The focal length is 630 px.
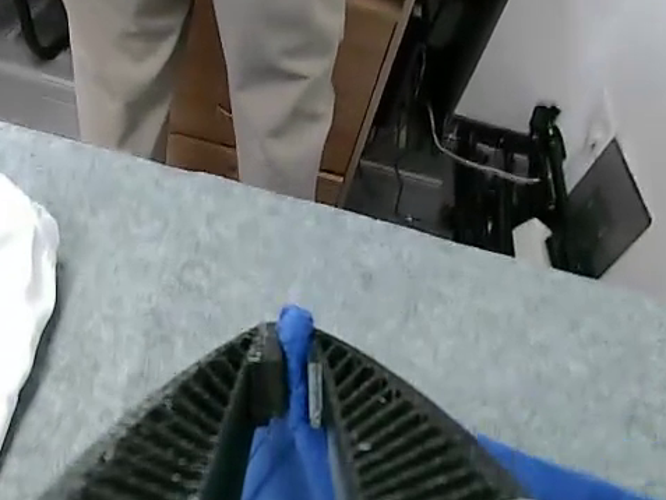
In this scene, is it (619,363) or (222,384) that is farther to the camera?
(619,363)

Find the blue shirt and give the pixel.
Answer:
[292, 465]

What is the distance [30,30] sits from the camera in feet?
5.419

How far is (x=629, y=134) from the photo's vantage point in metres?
1.185

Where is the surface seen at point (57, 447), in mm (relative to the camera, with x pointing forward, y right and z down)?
(412, -178, 128)

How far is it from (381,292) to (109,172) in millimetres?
277

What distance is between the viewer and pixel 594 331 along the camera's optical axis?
22.00 inches

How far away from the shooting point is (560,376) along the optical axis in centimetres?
52.1

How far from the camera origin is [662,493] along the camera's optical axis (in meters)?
0.467

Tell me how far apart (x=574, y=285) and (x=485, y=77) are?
99.6 cm

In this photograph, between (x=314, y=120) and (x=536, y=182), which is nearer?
(x=314, y=120)

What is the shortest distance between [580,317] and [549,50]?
1.009 meters

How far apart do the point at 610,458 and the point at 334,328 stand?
22.4 cm

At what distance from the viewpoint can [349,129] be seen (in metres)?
1.138

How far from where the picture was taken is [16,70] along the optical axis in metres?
1.642

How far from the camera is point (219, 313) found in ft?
1.656

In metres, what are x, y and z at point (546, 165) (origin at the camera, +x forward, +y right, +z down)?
(1.411, 0.470, -0.186)

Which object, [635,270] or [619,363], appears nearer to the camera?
[619,363]
